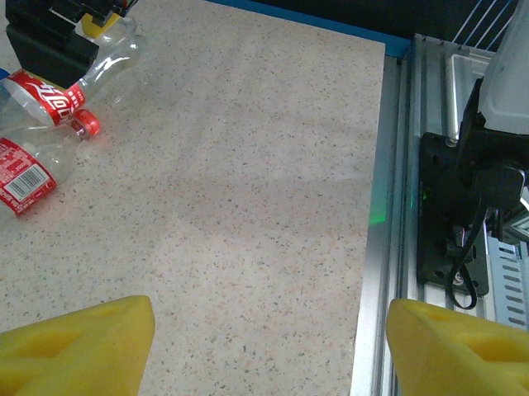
> Please report the offset of the bottle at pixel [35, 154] from the fingertips as a signed x, y, z triple in inches along the camera axes x right, y down, z forward.
(-8.6, -3.0, 8.2)
